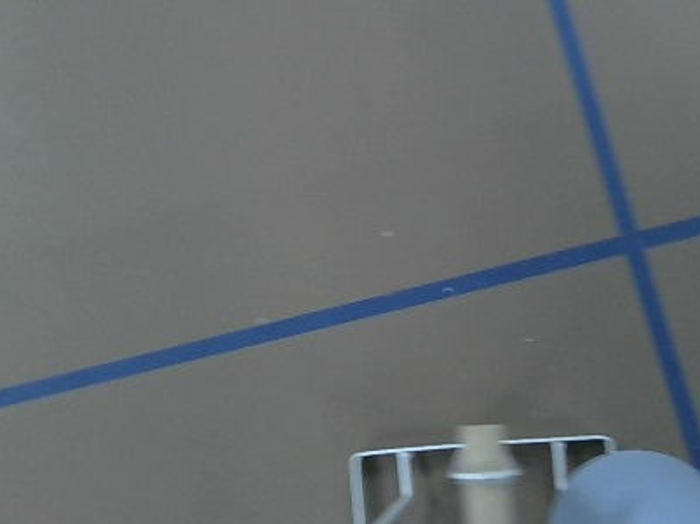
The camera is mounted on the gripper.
Query: I'd like the distance from the camera to the spot at pixel 284,469. Tell me briefly.
Result: 431 millimetres from the camera.
Query: How far back from the lens is the spot at pixel 134,397? Tell me briefly.
Result: 453 millimetres.
Query: Please report the distance between the lens and the spot at pixel 188,68. Tell me briefly.
Result: Close to 480 millimetres.
Query: From the spot at pixel 134,397, how far is the spot at pixel 244,392? Answer in a sentence.
Result: It comes to 62 millimetres.
Query: Tell me the distance from the viewpoint to the spot at pixel 244,392. Tell me briefly.
Result: Depth: 443 millimetres.
Query: Where along the depth axis is the spot at pixel 418,199, counting from the camera? Answer in a sentence.
Result: It's about 443 millimetres away.
Query: Length of the straight line joining the spot at pixel 91,119 and the spot at pixel 284,469? Tell me briefly.
Result: Around 232 millimetres, point to point.
Query: Check whether the distance from the camera to the spot at pixel 91,119 exceeds 1000 millimetres. (Y/N)
Result: N
